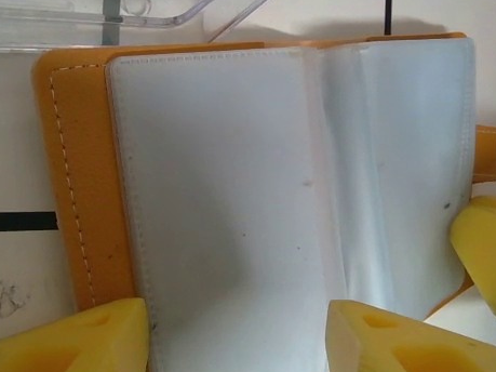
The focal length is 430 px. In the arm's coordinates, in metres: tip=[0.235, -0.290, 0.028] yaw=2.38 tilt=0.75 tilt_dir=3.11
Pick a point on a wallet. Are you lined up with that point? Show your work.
Wallet: at (246, 185)
Going straight down, the gripper lands at: (218, 309)
Gap right in the image ≈ 0.007 m
Gap up in the image ≈ 0.029 m
Image right, in the arm's axes = (cos(yaw), sin(yaw)) = (cos(2.38), sin(2.38)) = (-0.724, 0.690)
Image up, in the arm's axes = (-sin(yaw), cos(yaw)) = (-0.690, -0.724)
Move = gap right * image right + gap up * image up = 0.007 * (-0.724, 0.690) + 0.029 * (-0.690, -0.724) = (-0.025, -0.016) m
New position = tip + move = (0.235, -0.290) + (-0.025, -0.016) = (0.210, -0.306) m
Length of the move = sqrt((-0.025)^2 + (-0.016)^2) = 0.030 m
Lined up (within 0.02 m)? 0.030 >= 0.02, so no
